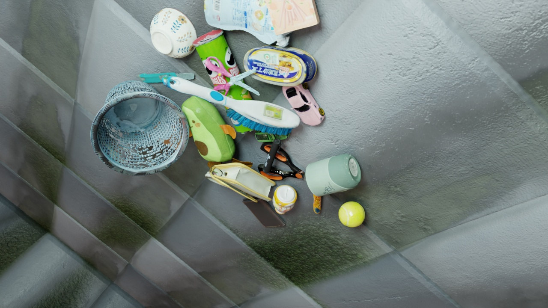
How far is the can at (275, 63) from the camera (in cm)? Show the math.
Edges: (243, 62), (317, 69)
Actual span parallel to the image plane ≈ 15.0 cm
Span in pixels = sqrt((317 - 243)^2 + (69 - 62)^2) = 74 px
Focal length ≈ 390 px
Distance = focal length * actual span / span in pixels = 390 * 15.0 / 74 = 79.1 cm
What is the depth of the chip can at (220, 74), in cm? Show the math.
Edges: (204, 34), (251, 130)
Actual span parallel to the image plane ≈ 24.5 cm
Span in pixels = sqrt((251 - 204)^2 + (130 - 34)^2) = 107 px
Distance = focal length * actual span / span in pixels = 390 * 24.5 / 107 = 89.3 cm
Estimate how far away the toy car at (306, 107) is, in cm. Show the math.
Edges: (293, 86), (317, 125)
Actual span parallel to the image plane ≈ 10.0 cm
Span in pixels = sqrt((317 - 293)^2 + (125 - 86)^2) = 46 px
Distance = focal length * actual span / span in pixels = 390 * 10.0 / 46 = 84.8 cm
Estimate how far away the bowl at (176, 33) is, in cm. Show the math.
Edges: (173, 8), (173, 57)
Actual span parallel to the image plane ≈ 11.2 cm
Span in pixels = 57 - 8 = 49 px
Distance = focal length * actual span / span in pixels = 390 * 11.2 / 49 = 89.1 cm
